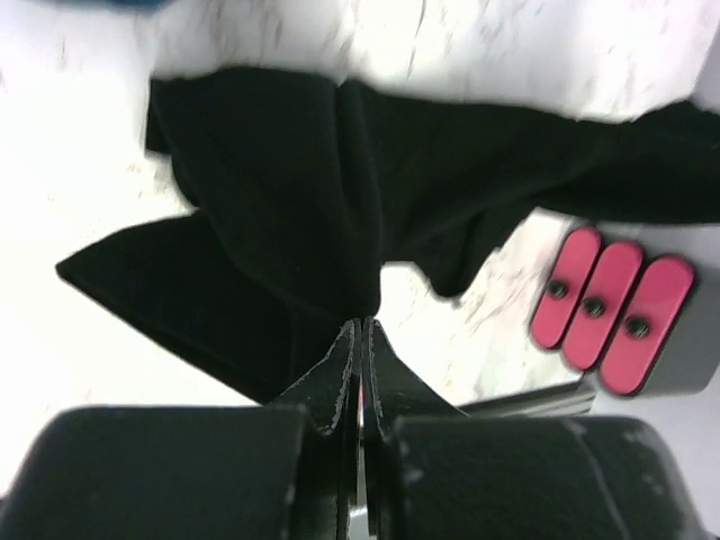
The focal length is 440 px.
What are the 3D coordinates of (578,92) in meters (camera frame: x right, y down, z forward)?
(0.270, -0.227, 0.555)

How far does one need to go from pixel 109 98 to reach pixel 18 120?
0.06 m

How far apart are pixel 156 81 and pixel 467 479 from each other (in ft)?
1.22

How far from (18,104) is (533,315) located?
0.65m

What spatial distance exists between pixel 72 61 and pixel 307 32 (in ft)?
0.59

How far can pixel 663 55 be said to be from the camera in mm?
607

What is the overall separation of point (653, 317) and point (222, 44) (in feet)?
1.82

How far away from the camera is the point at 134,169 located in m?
0.35

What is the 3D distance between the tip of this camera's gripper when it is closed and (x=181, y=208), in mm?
288

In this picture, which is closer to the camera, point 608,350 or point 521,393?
point 608,350

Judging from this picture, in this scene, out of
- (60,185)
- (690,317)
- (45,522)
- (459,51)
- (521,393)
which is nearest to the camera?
(45,522)

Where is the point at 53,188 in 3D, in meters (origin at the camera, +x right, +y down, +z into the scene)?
(-0.236, -0.062, 0.328)

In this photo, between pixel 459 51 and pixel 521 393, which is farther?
pixel 521 393

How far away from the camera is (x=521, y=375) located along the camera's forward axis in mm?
732

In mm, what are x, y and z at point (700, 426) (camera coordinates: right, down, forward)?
(551, 257, 719)

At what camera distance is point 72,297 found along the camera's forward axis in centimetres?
36.2

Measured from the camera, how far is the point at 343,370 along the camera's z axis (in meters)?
0.10

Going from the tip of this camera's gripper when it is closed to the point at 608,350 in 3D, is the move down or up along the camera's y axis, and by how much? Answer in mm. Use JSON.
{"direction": "down", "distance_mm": 86}

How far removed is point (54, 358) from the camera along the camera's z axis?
0.37 m

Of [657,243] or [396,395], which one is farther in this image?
[657,243]

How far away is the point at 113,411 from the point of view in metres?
0.03

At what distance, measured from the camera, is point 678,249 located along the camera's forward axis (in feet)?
1.74

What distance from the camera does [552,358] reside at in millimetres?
761

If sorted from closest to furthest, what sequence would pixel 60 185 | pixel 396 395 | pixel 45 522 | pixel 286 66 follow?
pixel 45 522
pixel 396 395
pixel 60 185
pixel 286 66

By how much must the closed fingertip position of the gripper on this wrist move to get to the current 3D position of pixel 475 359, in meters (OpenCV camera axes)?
(0.163, 0.113, 0.506)

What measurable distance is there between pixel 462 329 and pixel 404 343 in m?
0.10

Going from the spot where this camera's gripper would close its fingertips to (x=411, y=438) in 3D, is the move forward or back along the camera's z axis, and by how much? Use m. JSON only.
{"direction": "back", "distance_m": 0.115}
